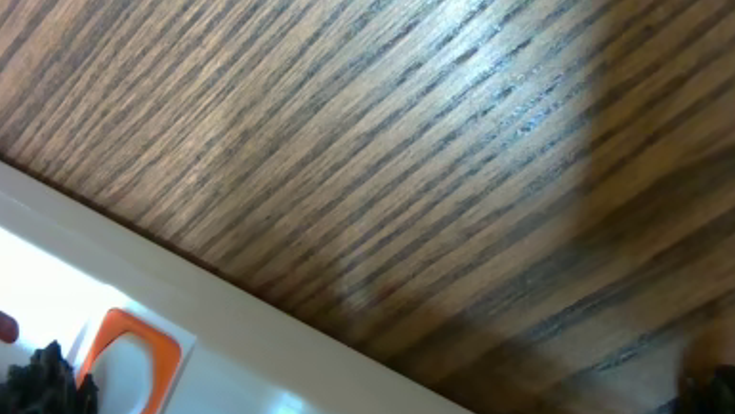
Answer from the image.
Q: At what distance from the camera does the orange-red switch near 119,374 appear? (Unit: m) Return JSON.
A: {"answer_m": 0.106}
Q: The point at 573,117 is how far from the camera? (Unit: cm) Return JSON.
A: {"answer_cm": 9.0}
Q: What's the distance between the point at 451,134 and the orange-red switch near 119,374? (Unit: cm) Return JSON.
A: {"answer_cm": 6.7}
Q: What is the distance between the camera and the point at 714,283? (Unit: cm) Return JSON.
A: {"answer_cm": 9.0}
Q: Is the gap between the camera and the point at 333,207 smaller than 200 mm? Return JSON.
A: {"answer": true}
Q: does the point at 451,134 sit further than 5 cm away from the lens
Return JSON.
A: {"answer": true}
